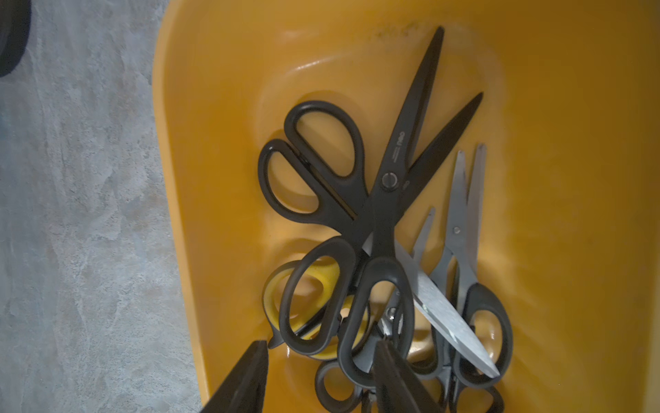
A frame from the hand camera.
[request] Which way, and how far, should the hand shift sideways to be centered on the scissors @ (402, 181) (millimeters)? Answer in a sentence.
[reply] My estimate is 42 millimetres right.
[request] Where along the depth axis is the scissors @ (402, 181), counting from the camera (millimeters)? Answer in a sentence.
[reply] The depth is 122 millimetres.
